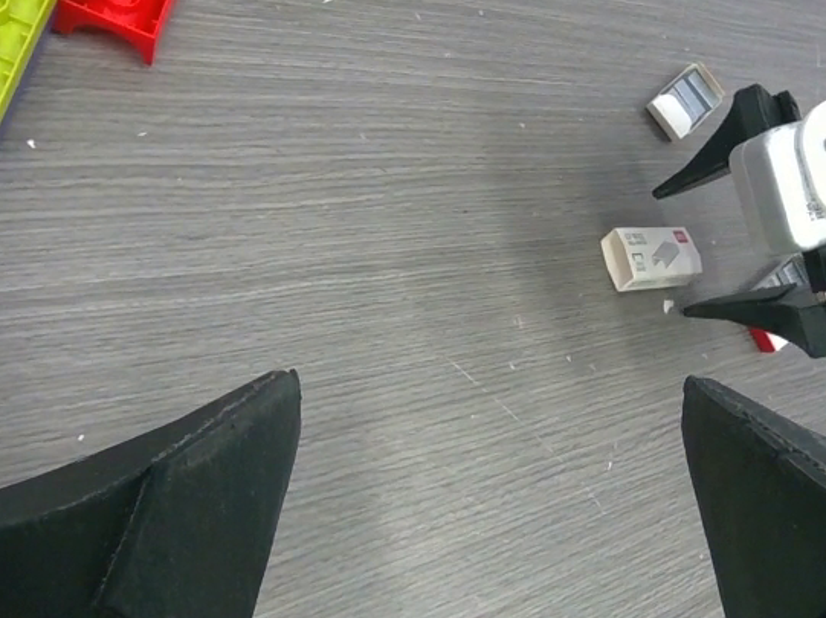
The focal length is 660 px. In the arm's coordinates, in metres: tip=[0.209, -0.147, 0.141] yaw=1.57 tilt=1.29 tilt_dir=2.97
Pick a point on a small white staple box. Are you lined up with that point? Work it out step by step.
Small white staple box: pixel (640, 254)
Going straight down, the gripper lands at: (318, 462)
Error right in the image ≈ 0.154 m
Error up in the image ≈ 0.116 m
Image right, in the arm's axes = (cos(yaw), sin(yaw)) = (cos(1.57), sin(1.57)) = (0.001, 1.000)
Image up, in the arm's axes = (-sin(yaw), cos(yaw)) = (-1.000, 0.001)
Move = error right · image right + error up · image up = 0.154 · (0.001, 1.000) + 0.116 · (-1.000, 0.001) = (-0.116, 0.154) m
New position = tip + move = (0.209, -0.147) + (-0.116, 0.154) = (0.093, 0.007) m
Length of the move = √((-0.116)² + 0.154²) = 0.193 m
Lined up (within 0.02 m)? 0.193 ≥ 0.02, so no
